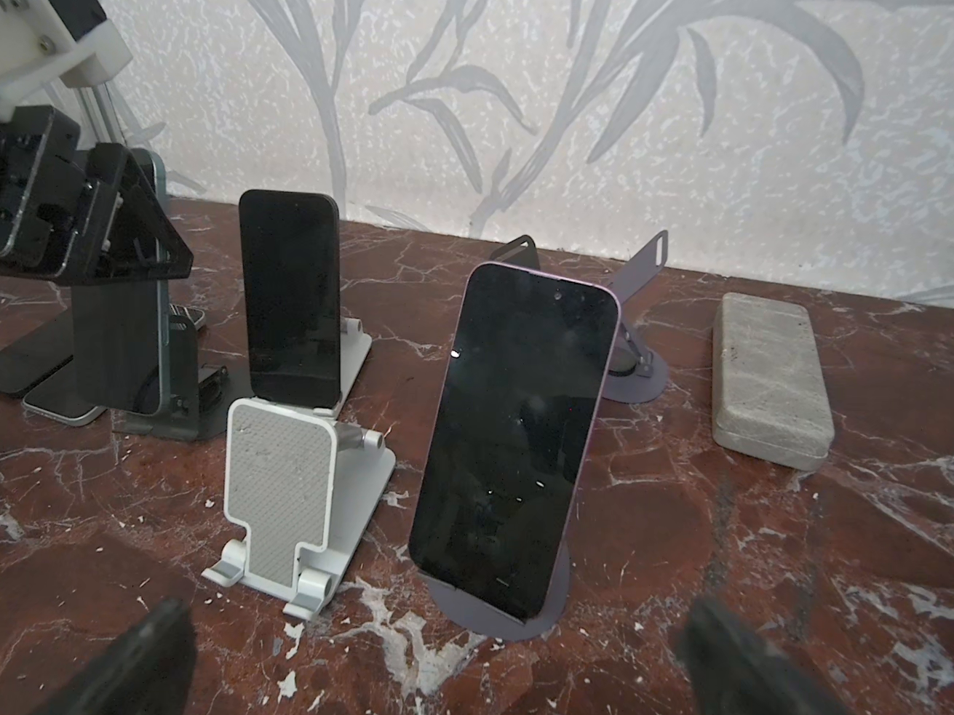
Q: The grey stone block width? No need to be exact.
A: 8 centimetres
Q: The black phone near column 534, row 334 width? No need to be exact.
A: 7 centimetres
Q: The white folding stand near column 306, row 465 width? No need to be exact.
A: 8 centimetres
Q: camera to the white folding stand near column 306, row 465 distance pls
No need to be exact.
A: 25 centimetres
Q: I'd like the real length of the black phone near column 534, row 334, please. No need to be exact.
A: 14 centimetres
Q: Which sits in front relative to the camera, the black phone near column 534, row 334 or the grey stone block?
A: the black phone
